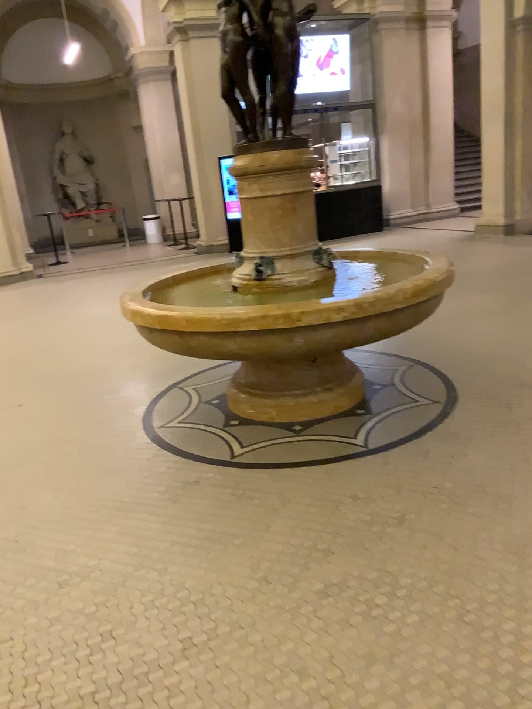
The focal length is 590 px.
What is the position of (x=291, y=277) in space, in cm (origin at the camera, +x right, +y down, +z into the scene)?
(15, -40, 334)

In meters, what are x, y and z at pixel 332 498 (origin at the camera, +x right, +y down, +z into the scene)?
(0.29, 0.66, 2.56)

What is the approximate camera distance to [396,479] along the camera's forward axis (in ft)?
8.70

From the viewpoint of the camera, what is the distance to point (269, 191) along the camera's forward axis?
10.7 ft

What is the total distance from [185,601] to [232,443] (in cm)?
121

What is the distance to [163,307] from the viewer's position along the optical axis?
3.14m

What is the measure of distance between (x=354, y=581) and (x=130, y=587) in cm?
81

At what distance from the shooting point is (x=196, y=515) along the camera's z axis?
2.55m

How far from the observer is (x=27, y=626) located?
2.00 metres

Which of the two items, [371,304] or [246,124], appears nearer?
[371,304]

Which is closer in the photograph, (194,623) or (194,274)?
(194,623)

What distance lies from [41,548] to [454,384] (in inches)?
97.9

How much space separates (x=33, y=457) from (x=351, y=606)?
2.13m

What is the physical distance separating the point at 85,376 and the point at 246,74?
2.59 metres

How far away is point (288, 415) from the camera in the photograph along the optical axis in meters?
3.31

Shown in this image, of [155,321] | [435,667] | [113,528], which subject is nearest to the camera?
[435,667]

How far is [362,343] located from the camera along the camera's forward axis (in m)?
2.87

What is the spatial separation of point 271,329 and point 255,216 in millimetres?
938

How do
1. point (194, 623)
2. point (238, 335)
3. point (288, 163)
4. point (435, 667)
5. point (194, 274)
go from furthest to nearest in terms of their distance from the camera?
point (194, 274), point (288, 163), point (238, 335), point (194, 623), point (435, 667)

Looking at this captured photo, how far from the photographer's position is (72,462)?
10.5 feet

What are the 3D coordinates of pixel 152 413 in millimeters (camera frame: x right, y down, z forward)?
(-713, 419, 3730)

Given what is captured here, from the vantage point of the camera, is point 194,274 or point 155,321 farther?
point 194,274

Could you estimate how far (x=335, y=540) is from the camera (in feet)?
7.45
